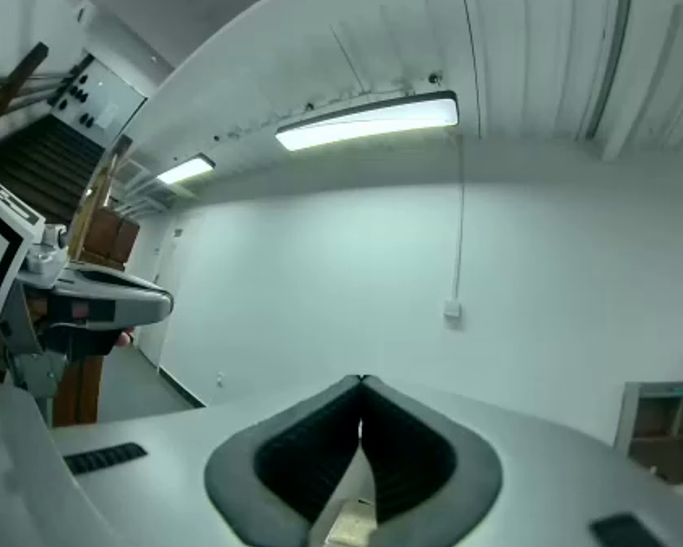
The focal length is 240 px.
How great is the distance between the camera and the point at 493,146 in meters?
1.31

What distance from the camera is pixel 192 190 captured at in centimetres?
308.2

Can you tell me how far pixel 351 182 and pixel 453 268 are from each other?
1.00 m

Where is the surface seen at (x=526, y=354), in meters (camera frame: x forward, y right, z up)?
(0.972, 0.887, -0.404)

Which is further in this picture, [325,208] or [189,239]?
[189,239]

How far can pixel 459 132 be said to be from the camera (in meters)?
1.40

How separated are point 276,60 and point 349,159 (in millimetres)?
902

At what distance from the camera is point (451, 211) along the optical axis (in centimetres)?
134.9

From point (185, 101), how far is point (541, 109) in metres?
2.58

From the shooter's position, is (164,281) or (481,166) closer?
(481,166)

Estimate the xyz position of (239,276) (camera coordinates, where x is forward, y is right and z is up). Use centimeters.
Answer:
(209.4, -90.5, -3.3)

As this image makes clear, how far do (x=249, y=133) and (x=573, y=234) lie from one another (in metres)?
2.48

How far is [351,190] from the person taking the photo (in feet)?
5.74

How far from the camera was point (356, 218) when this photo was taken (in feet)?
5.46

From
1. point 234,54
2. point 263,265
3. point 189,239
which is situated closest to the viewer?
point 234,54

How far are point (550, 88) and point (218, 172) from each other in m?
3.20

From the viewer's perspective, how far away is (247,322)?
1.90 m

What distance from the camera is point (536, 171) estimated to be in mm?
1142

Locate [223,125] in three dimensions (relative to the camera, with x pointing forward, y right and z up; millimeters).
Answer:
(1845, -1060, 1282)

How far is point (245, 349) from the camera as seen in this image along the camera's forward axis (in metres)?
1.83

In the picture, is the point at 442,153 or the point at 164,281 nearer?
the point at 442,153

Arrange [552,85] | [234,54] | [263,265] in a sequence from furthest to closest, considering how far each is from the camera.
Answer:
[263,265], [234,54], [552,85]

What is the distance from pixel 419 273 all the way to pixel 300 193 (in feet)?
4.02
